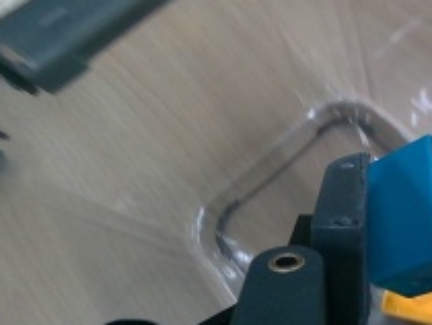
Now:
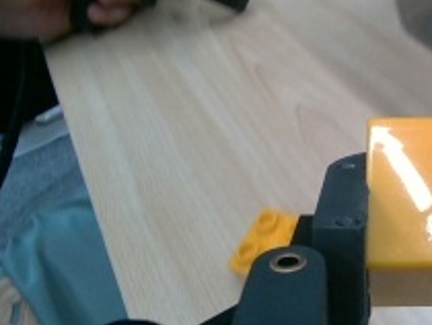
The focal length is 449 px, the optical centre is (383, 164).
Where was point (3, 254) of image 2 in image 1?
out of view
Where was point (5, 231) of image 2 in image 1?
out of view
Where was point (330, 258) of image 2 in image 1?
on the gripper
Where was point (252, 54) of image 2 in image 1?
[8, 267]
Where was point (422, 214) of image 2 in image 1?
moved
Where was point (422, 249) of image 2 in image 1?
moved
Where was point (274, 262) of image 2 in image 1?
on the gripper
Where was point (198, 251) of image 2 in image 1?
out of view
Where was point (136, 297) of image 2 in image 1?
out of view
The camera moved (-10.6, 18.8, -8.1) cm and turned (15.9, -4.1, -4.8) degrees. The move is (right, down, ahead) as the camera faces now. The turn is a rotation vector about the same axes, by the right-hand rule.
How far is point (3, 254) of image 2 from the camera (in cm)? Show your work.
In image 1: out of view, so can't triangulate
Depth ≈ 33.0 cm
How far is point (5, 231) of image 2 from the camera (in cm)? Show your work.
In image 1: out of view, so can't triangulate
Depth ≈ 109.4 cm
